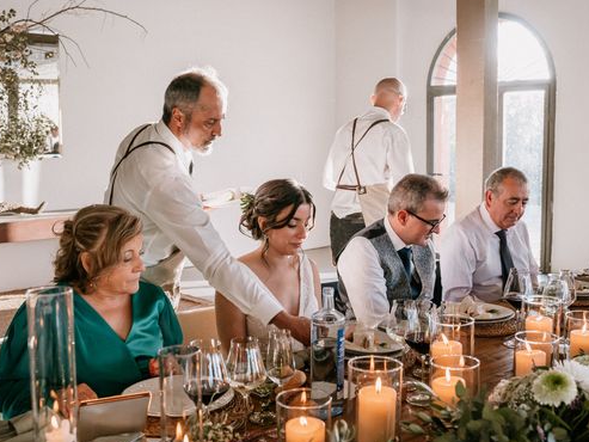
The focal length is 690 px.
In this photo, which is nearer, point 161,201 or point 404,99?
point 161,201

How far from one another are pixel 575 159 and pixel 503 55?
1.31 metres

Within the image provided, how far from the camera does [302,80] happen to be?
8521 mm

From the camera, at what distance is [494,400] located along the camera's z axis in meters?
1.29

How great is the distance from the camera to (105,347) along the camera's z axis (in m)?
1.99

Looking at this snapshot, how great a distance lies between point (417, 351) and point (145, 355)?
2.70 feet

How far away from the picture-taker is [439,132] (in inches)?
306

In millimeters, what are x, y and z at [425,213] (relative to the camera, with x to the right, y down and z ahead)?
(536, -32, 2821)

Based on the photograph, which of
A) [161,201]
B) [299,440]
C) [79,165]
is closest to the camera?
[299,440]

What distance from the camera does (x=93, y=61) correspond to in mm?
6646

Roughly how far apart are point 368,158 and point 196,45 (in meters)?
2.92

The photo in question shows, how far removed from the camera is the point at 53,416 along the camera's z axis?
1.05 meters

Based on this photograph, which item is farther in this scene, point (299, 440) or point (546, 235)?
point (546, 235)

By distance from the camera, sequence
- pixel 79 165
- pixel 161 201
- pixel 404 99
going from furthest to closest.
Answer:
pixel 79 165, pixel 404 99, pixel 161 201

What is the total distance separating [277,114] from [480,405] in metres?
7.36

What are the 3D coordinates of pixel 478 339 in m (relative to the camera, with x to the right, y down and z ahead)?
(0.61, 0.40, 2.30)

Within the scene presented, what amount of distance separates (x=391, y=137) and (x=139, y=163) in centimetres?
308

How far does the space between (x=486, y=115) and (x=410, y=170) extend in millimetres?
1308

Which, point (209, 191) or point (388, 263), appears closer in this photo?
point (388, 263)

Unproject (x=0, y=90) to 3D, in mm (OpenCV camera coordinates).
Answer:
(-2461, -1097, 5846)

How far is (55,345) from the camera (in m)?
1.03

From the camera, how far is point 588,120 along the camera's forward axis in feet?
21.0

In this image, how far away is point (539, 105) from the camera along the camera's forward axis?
6784mm
